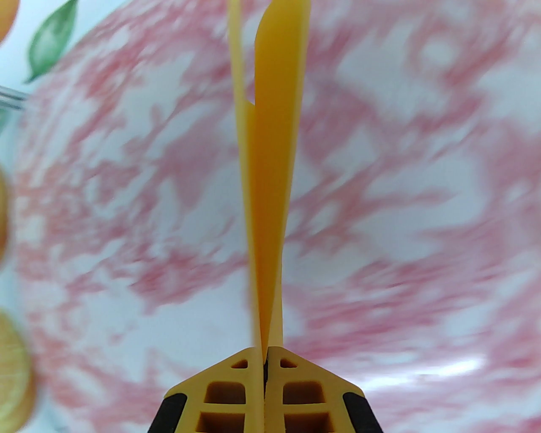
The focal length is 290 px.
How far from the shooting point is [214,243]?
0.623 ft

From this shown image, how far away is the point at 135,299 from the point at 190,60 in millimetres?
205

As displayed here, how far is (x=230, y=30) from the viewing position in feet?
0.63

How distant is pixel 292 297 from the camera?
169 millimetres

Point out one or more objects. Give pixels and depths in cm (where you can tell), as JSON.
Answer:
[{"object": "pink-and-white marbled desk", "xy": [401, 211], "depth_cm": 14.8}, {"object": "paper plane", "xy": [270, 190]}]

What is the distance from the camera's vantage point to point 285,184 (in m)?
0.17

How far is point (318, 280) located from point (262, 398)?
10.9 cm

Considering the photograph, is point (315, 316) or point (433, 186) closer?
point (433, 186)

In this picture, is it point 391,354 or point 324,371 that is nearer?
point 324,371

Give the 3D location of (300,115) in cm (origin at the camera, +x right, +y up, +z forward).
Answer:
(2.4, 6.4, 17.1)

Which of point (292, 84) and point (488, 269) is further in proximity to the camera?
point (292, 84)

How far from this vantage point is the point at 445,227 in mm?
137

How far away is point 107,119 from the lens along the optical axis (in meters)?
0.24

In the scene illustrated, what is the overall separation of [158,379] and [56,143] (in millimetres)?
305

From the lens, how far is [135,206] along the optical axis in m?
0.22

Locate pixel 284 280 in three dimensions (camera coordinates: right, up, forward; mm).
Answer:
(13, -38, 171)

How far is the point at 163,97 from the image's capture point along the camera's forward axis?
0.21m

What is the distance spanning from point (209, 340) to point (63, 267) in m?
0.21
